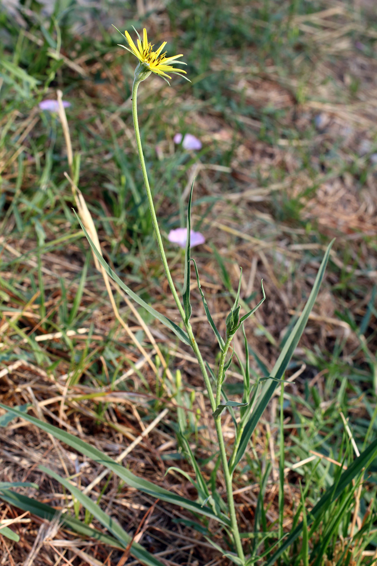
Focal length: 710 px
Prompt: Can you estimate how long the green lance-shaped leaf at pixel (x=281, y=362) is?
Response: 15.0 centimetres

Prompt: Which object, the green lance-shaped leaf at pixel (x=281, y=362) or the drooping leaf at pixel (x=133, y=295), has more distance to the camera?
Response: the green lance-shaped leaf

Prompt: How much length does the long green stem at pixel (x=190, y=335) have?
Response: 26.0 centimetres

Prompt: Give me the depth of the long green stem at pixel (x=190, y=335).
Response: 35.7 centimetres

